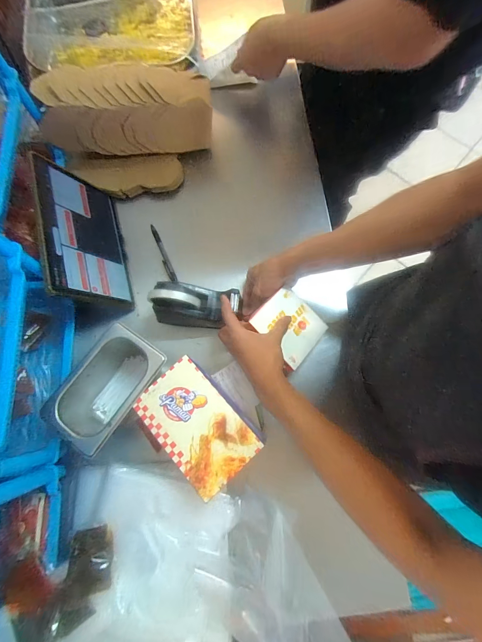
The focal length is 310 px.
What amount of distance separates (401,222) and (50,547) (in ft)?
2.173

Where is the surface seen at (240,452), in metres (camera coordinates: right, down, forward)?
(0.000, 0.184, 0.436)

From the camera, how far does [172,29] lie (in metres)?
0.701

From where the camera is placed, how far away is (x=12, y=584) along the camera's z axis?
0.436 m

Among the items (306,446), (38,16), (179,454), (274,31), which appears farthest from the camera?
(38,16)

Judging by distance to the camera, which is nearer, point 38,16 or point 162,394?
point 162,394

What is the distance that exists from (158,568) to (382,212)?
59.3cm

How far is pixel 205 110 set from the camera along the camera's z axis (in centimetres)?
60.7

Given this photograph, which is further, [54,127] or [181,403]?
[54,127]

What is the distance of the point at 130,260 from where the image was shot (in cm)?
63.2

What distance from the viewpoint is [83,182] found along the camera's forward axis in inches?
23.39

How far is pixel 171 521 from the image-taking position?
476 millimetres

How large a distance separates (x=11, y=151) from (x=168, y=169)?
29.6 cm

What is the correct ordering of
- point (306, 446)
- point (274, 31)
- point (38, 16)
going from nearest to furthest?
point (306, 446) < point (274, 31) < point (38, 16)

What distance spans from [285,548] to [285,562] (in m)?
0.018

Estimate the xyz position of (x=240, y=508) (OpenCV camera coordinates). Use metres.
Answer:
(-0.001, 0.291, 0.482)

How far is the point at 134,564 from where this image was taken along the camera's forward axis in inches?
18.14

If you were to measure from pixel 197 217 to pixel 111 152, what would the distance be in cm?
21.7

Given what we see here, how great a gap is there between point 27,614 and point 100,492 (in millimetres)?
165

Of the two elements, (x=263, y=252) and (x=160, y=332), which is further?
(x=263, y=252)

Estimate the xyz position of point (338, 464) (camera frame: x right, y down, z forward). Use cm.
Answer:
(10.6, 15.7, 34.0)

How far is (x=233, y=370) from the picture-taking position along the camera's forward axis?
1.717 feet

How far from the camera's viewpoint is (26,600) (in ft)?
1.403
